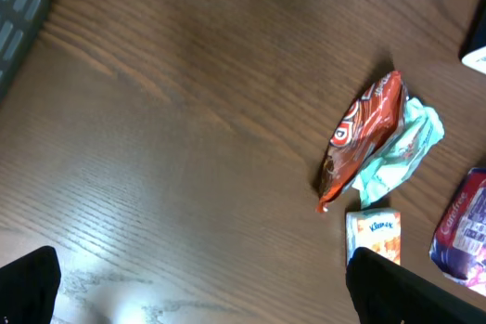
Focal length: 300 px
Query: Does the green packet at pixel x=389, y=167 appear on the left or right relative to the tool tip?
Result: Looks like right.
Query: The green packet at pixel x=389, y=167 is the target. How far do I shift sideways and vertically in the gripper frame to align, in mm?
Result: Move 188 millimeters right and 70 millimeters down.
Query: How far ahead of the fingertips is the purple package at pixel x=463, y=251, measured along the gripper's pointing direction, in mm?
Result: Roughly 170 millimeters ahead of the tips.
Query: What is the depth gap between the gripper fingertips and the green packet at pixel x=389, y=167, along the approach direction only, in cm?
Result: Around 20 centimeters to go.
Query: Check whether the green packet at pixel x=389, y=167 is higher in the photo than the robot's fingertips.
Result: Yes.
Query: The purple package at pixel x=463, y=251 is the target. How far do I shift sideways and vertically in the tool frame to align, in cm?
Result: It's 28 centimeters right and 16 centimeters down.
